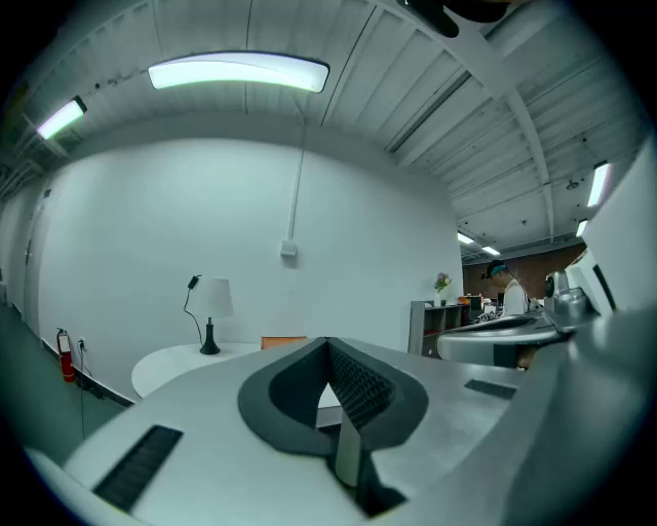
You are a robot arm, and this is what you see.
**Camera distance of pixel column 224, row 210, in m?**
0.869

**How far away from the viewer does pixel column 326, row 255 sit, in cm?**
102.2

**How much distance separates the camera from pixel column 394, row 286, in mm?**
1146

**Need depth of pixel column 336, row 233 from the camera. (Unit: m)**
1.068

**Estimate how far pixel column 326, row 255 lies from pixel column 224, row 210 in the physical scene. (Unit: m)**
0.744

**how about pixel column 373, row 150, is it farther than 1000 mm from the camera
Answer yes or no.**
Yes.

